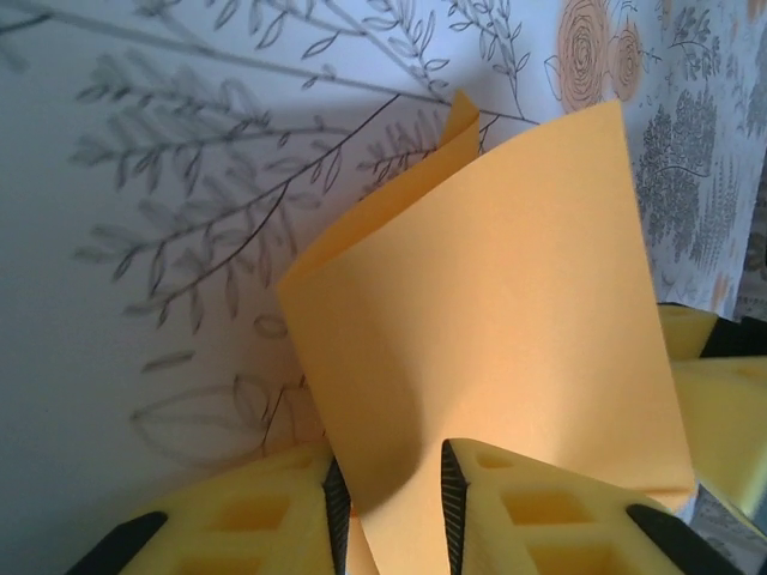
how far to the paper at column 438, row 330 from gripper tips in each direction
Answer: Right: 0.9 cm, up: 2.1 cm, forward: 1.5 cm.
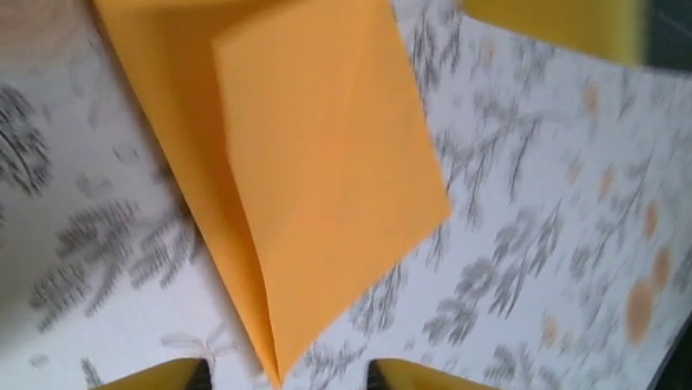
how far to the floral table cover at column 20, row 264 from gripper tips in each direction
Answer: Left: 5.7 cm, up: 0.7 cm, forward: 2.5 cm.
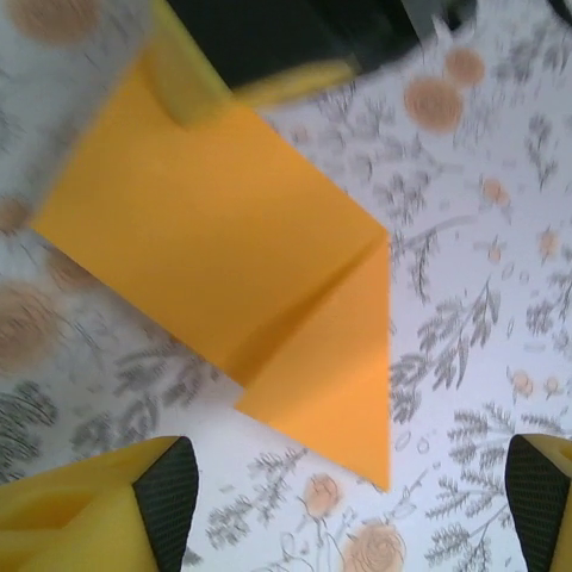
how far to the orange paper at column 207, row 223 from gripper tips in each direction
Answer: Left: 5.2 cm, up: 1.7 cm, forward: 9.7 cm.
